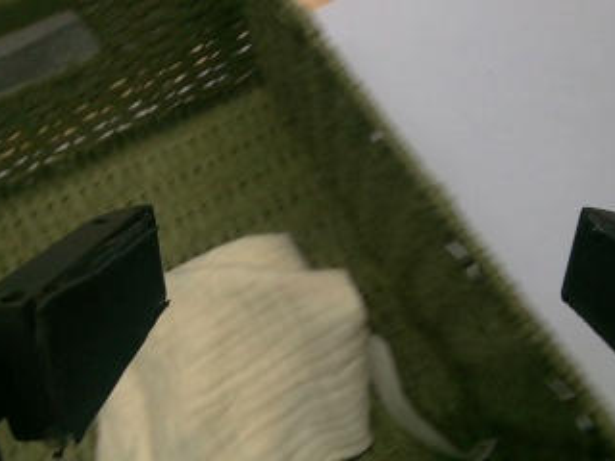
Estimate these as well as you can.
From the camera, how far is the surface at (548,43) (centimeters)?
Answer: Approximately 30.0 centimeters.
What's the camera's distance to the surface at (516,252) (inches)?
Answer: Approximately 9.7 inches.
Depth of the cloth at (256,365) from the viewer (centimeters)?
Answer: Approximately 21.1 centimeters.
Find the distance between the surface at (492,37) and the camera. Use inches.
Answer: Approximately 12.1 inches.
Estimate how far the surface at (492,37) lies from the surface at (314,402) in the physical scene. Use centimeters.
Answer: Approximately 29.0 centimeters.
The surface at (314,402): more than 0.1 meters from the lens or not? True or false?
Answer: True.
